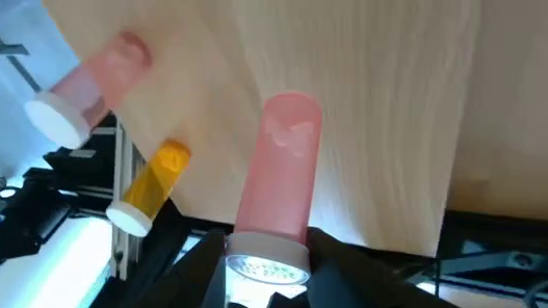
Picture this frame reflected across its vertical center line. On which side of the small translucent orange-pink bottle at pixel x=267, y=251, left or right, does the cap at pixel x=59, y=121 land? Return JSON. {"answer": "right"}
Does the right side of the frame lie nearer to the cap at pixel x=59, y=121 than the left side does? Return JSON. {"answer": "no"}
